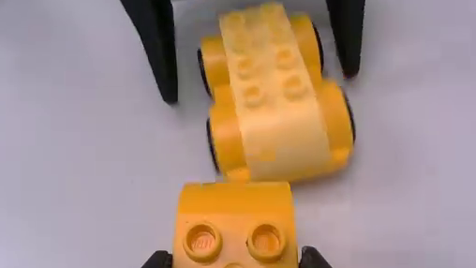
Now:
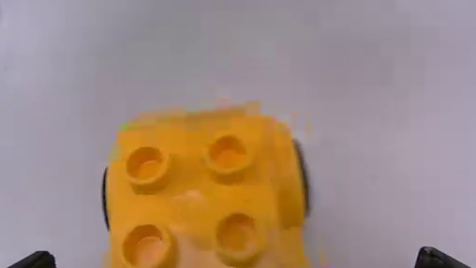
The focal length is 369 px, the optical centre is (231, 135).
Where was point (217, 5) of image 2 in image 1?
out of view
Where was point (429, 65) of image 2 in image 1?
out of view
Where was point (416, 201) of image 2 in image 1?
[428, 66]
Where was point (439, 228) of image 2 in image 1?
[444, 80]
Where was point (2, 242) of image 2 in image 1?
[147, 102]
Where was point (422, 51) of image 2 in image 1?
out of view
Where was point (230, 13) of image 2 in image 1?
out of view
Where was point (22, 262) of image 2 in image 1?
on the gripper
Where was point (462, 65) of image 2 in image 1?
out of view
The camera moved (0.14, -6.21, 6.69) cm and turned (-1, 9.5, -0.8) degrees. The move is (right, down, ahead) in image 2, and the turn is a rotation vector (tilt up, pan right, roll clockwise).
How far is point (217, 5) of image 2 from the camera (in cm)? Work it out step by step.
Same point in image 1: out of view, so can't triangulate
Depth by eye ≈ 20.3 cm
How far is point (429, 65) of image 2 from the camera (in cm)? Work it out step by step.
Same point in image 1: out of view, so can't triangulate
Depth by eye ≈ 17.1 cm
